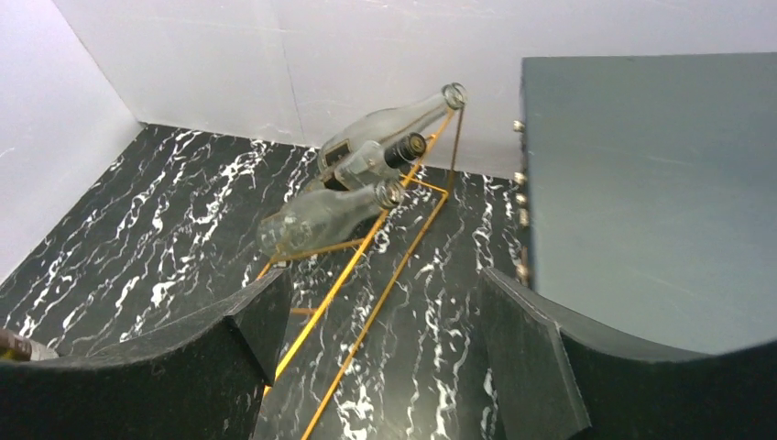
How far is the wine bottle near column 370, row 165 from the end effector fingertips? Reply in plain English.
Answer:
35.0 cm away.
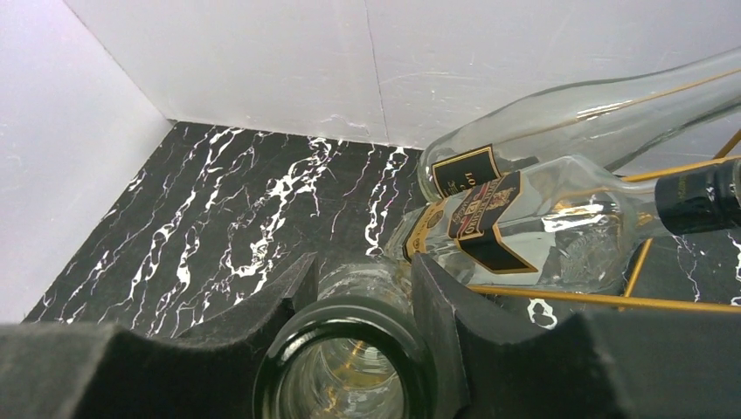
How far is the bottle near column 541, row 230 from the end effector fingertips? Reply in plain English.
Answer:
11.5 cm away.
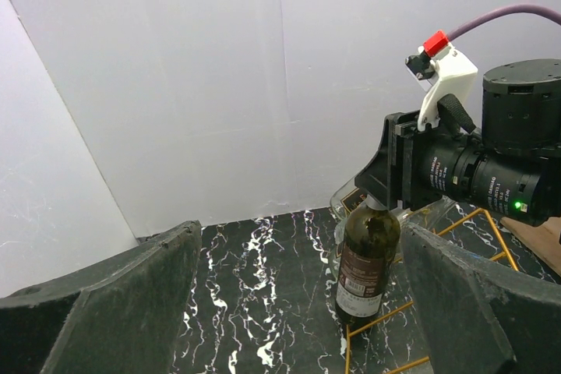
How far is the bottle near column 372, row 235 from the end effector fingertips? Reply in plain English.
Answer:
28.6 cm away.
